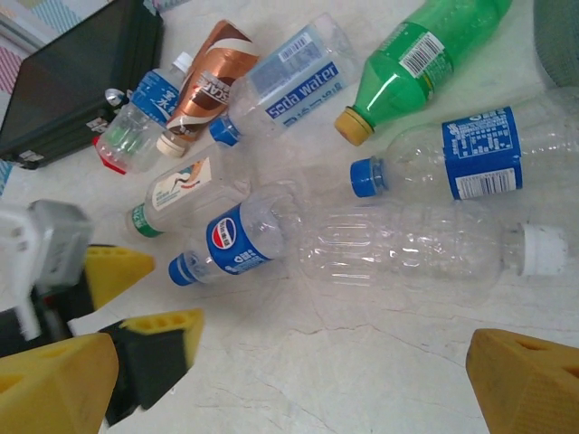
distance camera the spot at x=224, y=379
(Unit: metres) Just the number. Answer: 0.320
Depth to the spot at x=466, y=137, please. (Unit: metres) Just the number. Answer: 0.226
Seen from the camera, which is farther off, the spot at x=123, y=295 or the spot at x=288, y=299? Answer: spot at x=123, y=295
